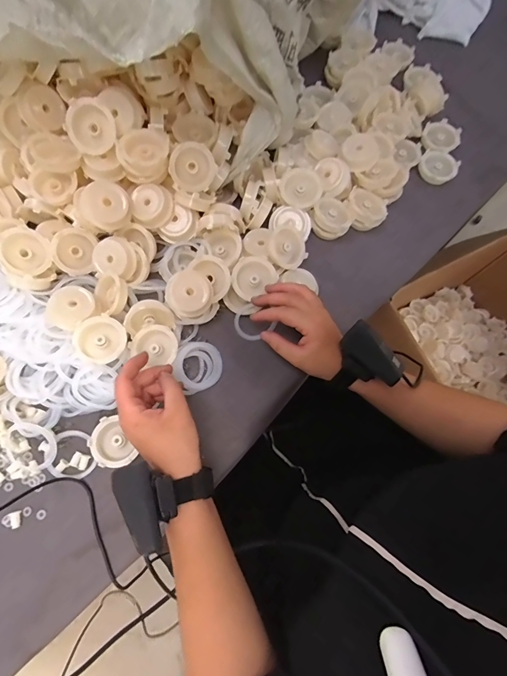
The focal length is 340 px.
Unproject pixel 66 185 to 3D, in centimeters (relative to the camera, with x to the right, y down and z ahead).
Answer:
(-22.5, -18.3, 41.5)

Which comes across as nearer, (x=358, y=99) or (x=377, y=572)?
(x=377, y=572)

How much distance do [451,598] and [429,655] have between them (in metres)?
0.046

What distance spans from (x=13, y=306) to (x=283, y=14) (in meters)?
0.448

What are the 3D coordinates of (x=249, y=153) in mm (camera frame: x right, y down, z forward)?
(-5, -228, 431)

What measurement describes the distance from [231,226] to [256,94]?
13.7 cm

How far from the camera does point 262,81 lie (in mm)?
363

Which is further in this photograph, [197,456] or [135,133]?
[135,133]

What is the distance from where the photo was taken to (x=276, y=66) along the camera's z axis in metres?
0.350

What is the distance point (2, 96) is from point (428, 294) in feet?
3.670

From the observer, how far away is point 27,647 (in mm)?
318

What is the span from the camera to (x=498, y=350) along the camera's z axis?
1077 millimetres

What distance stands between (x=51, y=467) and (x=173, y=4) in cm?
43.5

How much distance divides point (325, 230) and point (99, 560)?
45.9cm

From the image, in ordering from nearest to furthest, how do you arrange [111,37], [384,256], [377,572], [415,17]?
[377,572], [111,37], [384,256], [415,17]

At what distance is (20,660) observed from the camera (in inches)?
12.32

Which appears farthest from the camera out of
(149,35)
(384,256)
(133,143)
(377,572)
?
(384,256)

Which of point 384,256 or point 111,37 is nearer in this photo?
point 111,37

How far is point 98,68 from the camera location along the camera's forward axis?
39.0 centimetres

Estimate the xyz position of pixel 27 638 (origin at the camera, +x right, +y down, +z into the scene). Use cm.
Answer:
(-21.8, 28.9, 32.1)

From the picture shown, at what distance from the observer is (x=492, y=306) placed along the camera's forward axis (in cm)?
107.9

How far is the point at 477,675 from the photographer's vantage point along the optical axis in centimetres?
17.7

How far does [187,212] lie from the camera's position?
16.63 inches
